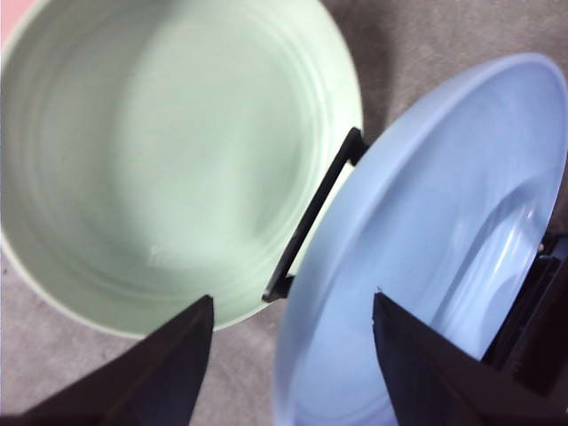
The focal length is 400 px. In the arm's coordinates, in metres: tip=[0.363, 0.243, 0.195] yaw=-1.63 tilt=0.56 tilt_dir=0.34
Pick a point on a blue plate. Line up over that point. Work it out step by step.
Blue plate: pixel (437, 222)
Going straight down, the gripper lands at: (294, 307)
Gap right in the picture ~ 0.052 m
Gap up in the picture ~ 0.035 m
Picture right, in the arm's axes = (cos(yaw), sin(yaw)) = (cos(-1.63), sin(-1.63)) = (-0.059, -0.998)
Picture up, in the arm's axes = (-sin(yaw), cos(yaw)) = (0.998, -0.059)
Move = gap right * picture right + gap up * picture up = 0.052 * (-0.059, -0.998) + 0.035 * (0.998, -0.059) = (0.032, -0.054) m
Goal = tip + move = (0.363, 0.243) + (0.032, -0.054) = (0.395, 0.189) m
Distance to move = sqrt(0.032**2 + (-0.054)**2) = 0.063 m
Lined up before moving (within 0.02 m)? 0.063 >= 0.02, so no
